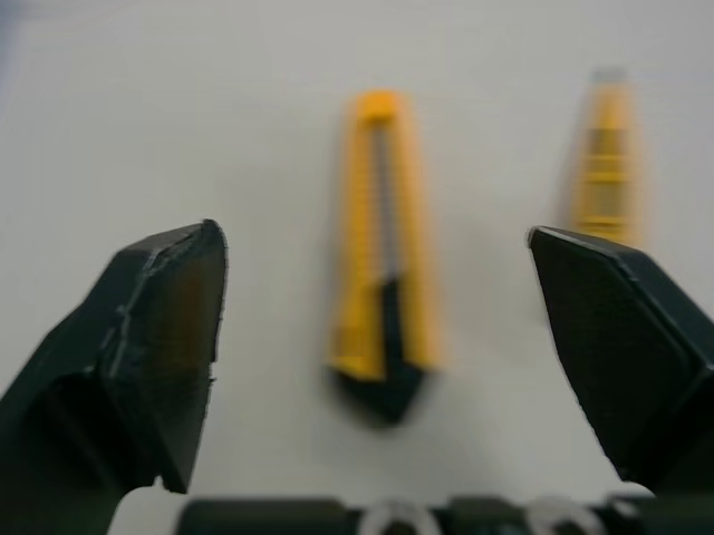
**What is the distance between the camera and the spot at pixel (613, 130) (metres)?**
0.176 m.

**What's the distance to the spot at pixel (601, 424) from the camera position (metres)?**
0.073 m.

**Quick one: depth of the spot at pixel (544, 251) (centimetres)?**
9.2 cm.

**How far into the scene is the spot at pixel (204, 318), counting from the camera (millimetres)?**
81 mm.

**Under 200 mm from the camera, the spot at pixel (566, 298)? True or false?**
True.

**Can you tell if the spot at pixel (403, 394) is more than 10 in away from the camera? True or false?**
False.

